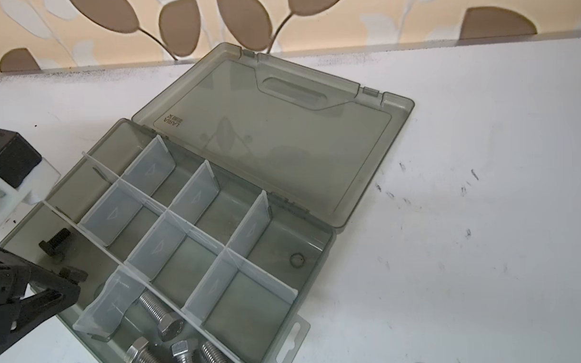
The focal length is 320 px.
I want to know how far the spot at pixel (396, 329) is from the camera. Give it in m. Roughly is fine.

0.29 m.

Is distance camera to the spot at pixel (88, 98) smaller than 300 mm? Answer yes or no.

No.

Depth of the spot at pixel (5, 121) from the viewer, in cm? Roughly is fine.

47 cm.

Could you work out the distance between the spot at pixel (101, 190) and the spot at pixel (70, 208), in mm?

43 mm.

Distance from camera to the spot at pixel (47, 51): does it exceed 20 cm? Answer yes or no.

Yes.

